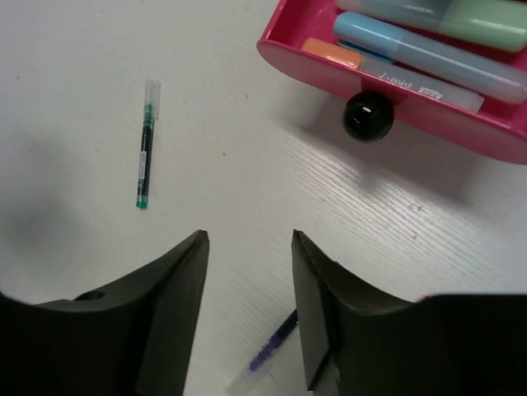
How deep is the round black knob at 368,113 relative to the fingertips, in the gripper's pointing direction (inches)?
2.9 in
In gripper-forward terms, how far away is the pink plastic drawer at 495,132 from the tips (inches)?
1.7 in
how much to nudge the hand left or right for the pink plastic drawer at 495,132
I need it in inches.
4.7 in to the right
